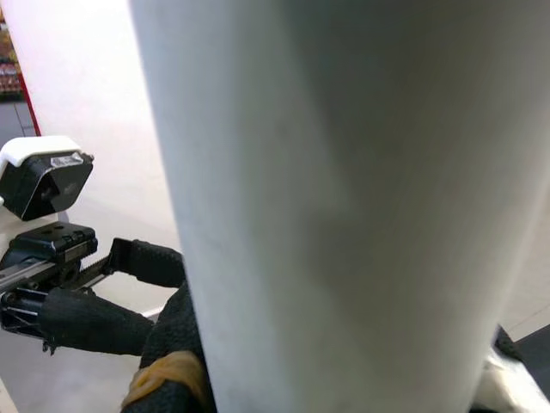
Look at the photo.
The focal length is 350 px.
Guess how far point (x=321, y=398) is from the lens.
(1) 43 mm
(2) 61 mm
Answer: 2
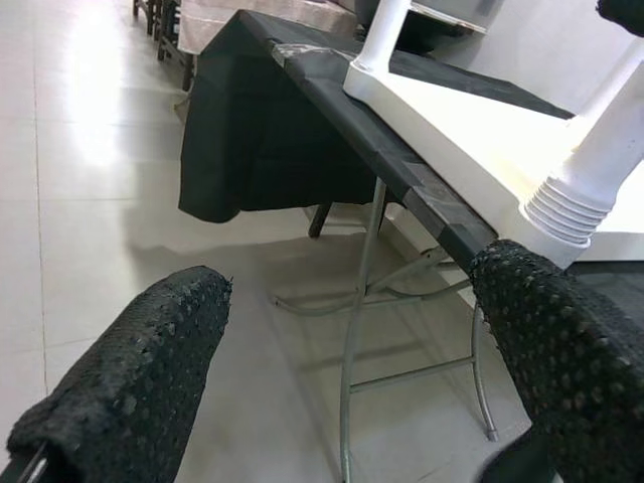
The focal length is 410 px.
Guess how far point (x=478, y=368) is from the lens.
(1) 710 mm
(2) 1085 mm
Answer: 2
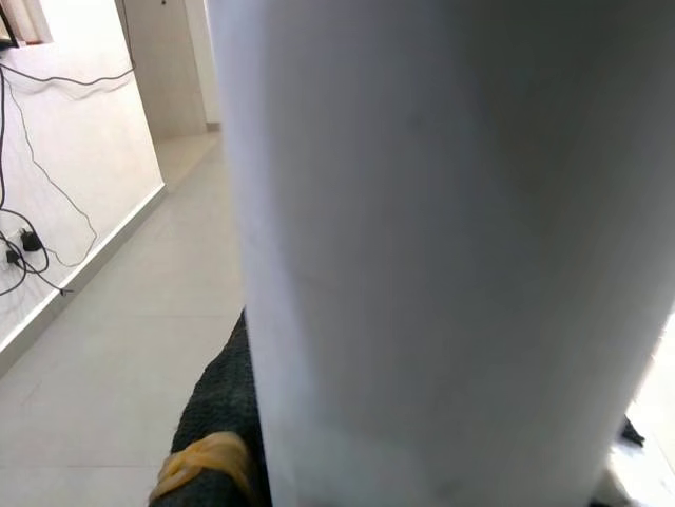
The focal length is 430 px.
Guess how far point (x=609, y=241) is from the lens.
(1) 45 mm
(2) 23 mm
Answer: 1
